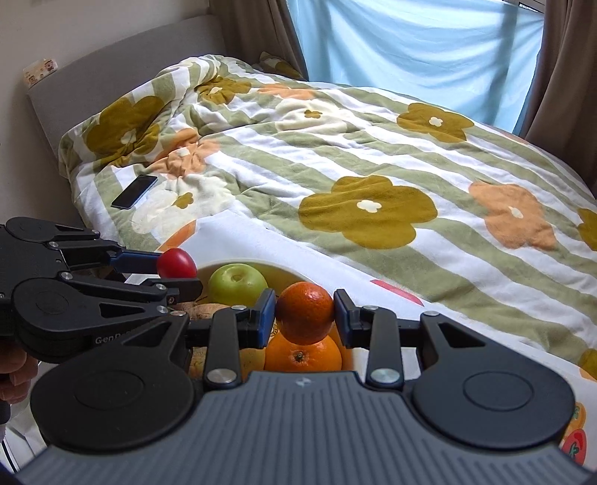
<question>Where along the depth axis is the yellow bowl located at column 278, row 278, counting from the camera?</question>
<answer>About 24.3 cm.</answer>
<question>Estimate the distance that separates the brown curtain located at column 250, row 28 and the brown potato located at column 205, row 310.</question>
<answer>About 165.9 cm.</answer>
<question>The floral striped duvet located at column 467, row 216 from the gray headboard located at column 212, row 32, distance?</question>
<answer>About 150.9 cm.</answer>
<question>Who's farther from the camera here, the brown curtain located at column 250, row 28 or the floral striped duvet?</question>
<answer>The brown curtain.</answer>
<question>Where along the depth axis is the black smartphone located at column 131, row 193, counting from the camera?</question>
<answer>About 67.7 cm.</answer>
